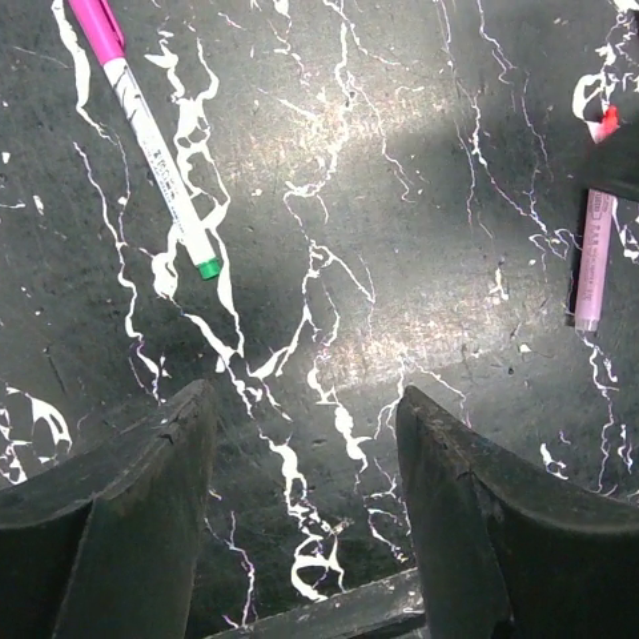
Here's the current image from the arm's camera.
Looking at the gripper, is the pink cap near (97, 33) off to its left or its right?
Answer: left
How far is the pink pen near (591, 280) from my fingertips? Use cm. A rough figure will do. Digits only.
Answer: 19
